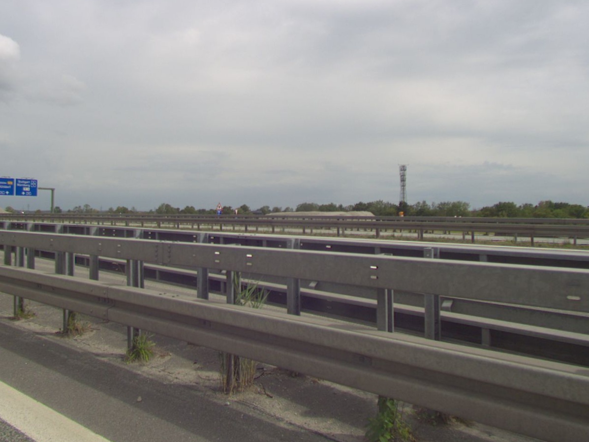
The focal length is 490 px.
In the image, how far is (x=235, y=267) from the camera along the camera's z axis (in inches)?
477

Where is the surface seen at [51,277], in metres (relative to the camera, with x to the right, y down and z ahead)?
(-5.40, 1.22, 10.46)

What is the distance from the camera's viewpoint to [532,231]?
701 inches

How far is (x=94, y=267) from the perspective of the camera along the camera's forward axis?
7404 mm

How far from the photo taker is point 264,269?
11570 millimetres

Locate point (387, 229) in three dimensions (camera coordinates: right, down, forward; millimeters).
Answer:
(3813, 303, 21165)

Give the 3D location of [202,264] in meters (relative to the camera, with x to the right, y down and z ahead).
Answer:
(-2.47, 1.11, 12.88)

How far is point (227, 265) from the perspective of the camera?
12559 millimetres

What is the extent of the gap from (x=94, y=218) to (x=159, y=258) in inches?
989

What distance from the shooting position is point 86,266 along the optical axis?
7401 mm

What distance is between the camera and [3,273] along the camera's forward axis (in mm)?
11202

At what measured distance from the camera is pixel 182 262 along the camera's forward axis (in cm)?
1332

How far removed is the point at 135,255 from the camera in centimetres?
1547
